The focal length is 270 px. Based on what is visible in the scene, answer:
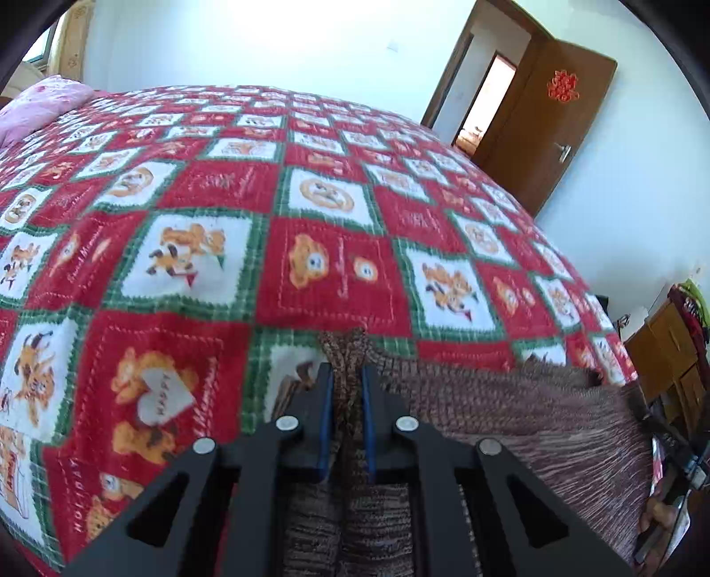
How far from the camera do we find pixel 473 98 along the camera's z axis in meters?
1.955

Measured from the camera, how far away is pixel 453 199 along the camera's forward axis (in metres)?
0.385

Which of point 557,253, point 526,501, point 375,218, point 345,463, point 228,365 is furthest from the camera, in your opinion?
point 557,253

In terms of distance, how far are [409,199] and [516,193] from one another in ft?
6.420

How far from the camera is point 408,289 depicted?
200mm

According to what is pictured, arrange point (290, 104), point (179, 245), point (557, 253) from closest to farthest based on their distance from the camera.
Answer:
point (179, 245), point (557, 253), point (290, 104)

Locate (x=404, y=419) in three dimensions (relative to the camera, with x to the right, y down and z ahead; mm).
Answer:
(17, 36, 78)

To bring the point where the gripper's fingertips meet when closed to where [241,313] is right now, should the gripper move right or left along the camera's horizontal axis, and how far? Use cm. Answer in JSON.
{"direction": "left", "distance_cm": 5.8}

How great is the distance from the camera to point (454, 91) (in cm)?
188.7

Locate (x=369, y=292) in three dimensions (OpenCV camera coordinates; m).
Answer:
(0.014, -0.007, 0.184)

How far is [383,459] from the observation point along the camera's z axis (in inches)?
2.60

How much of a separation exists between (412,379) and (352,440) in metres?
0.048

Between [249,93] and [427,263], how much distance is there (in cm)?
79.9

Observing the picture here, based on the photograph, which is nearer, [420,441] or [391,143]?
[420,441]

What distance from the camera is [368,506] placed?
0.088 m

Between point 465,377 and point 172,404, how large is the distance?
0.503ft

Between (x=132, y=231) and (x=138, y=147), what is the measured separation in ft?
0.742

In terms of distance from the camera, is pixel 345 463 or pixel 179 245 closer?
pixel 345 463

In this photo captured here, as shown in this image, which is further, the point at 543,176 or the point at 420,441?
the point at 543,176

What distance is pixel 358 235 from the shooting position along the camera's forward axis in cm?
22.6

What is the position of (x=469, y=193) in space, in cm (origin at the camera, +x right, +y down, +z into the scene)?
(22.8, -20.4, 44.4)

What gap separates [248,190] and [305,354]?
165 mm

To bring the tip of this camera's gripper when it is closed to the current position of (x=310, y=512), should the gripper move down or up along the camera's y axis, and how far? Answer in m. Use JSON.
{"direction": "down", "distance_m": 0.047}

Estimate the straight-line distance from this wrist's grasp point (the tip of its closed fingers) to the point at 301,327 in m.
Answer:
0.037

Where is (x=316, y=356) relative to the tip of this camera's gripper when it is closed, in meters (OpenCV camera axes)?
(-0.016, -0.008, 0.004)

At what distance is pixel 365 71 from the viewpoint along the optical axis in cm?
129.7

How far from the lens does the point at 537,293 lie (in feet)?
0.912
